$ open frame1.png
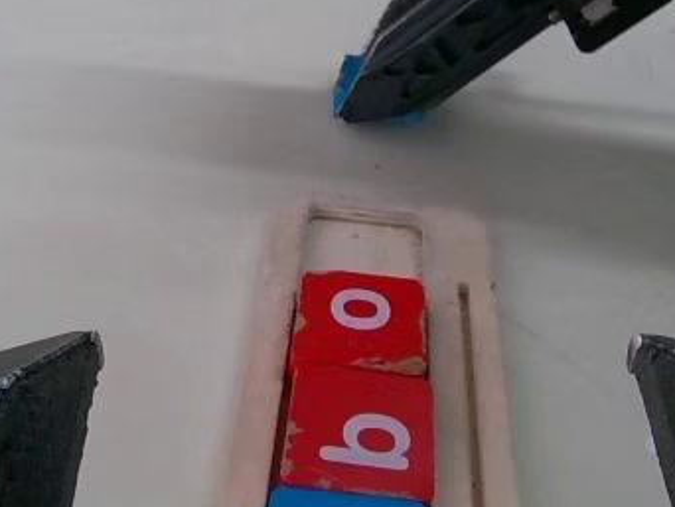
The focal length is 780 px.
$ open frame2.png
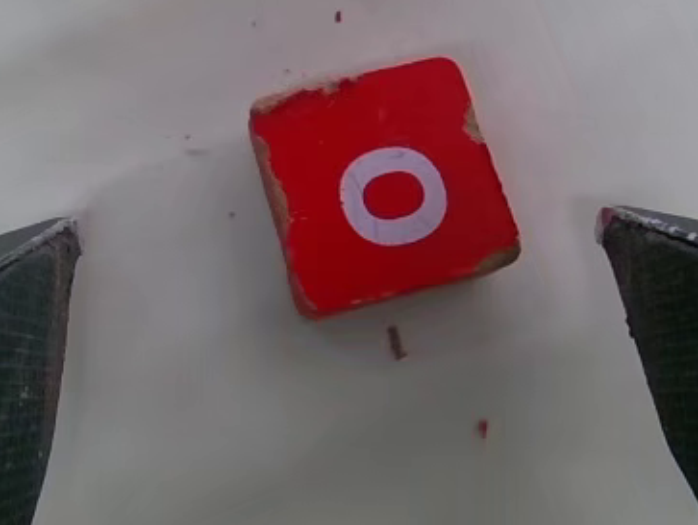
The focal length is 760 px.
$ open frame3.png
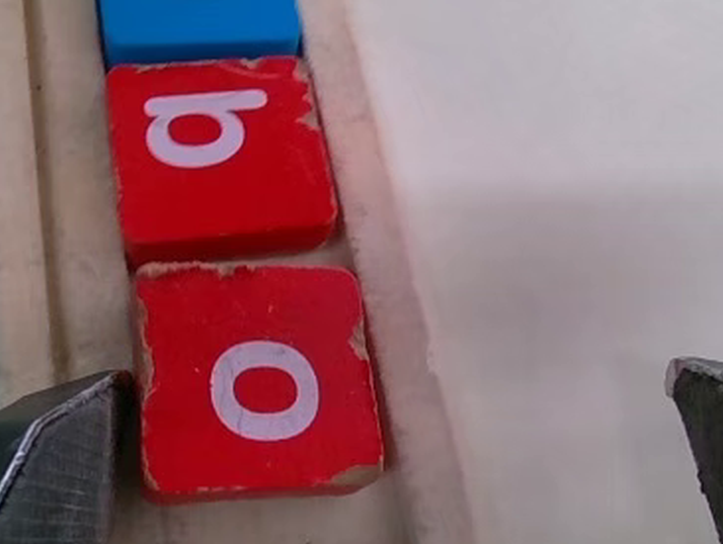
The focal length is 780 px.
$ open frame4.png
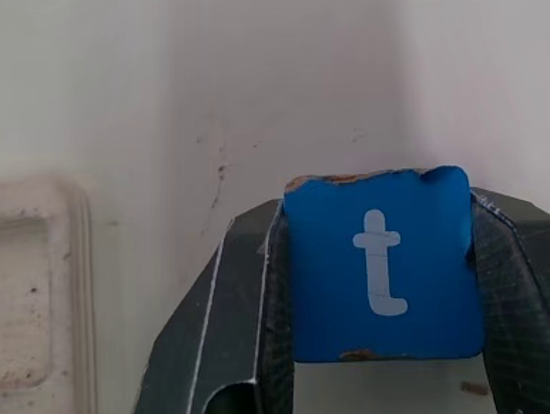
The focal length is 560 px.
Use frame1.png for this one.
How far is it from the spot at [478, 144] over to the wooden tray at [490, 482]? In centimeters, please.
approx. 13.5 centimetres
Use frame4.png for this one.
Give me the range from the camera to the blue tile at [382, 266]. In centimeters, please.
approx. 8.9 centimetres
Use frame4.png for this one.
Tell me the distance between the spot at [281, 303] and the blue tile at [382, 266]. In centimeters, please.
approx. 1.9 centimetres
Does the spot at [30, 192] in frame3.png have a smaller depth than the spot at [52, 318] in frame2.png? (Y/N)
N
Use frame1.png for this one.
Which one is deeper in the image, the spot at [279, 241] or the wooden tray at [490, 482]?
the spot at [279, 241]
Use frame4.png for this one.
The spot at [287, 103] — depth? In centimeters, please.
approx. 11.5 centimetres
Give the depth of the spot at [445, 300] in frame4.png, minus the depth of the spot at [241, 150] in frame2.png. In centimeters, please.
-2.4 centimetres
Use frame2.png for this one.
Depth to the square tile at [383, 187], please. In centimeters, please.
approx. 9.8 centimetres
